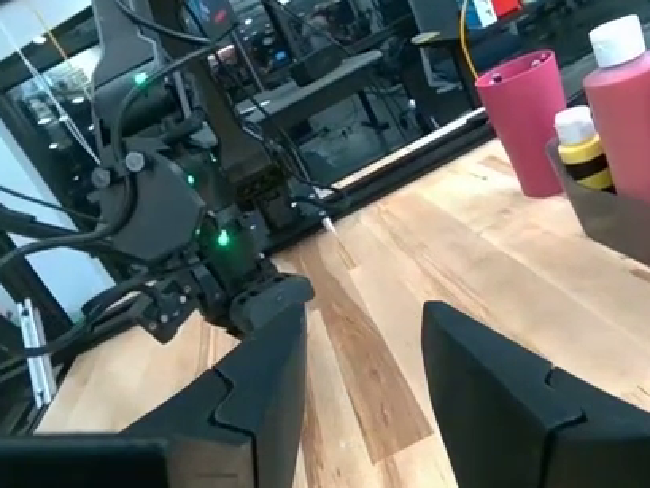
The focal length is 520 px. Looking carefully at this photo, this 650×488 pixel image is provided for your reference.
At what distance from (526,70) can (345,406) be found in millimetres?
373

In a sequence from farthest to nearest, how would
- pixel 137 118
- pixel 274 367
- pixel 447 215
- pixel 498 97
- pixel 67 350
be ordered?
pixel 67 350 > pixel 447 215 > pixel 498 97 > pixel 137 118 > pixel 274 367

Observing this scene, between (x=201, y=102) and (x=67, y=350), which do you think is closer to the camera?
(x=201, y=102)

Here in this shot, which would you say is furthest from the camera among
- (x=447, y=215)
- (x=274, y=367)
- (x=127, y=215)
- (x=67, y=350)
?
(x=67, y=350)

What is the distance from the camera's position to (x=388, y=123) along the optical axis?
364.2cm

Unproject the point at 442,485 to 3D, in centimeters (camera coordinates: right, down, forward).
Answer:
(6.6, 13.6, 29.1)

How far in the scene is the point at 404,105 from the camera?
355.3cm

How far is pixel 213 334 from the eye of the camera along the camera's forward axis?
24.01 inches

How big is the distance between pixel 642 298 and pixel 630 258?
52mm

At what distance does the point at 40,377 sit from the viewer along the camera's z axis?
2.221 ft

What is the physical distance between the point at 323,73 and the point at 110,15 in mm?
925

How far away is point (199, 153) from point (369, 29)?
12.589 ft

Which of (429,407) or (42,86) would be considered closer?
(429,407)

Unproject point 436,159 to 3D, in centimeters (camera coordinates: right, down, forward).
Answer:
(16.6, -12.6, 76.8)

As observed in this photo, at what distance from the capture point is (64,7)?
348.6cm

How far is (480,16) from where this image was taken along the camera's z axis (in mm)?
2373

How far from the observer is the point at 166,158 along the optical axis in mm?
336

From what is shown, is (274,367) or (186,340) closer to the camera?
(274,367)

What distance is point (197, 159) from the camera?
0.377 metres

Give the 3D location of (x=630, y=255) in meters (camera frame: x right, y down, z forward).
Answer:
(0.230, 0.008, 0.387)

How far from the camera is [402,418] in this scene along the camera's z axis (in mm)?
350

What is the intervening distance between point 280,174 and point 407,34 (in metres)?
3.246

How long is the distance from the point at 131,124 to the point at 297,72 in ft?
3.212
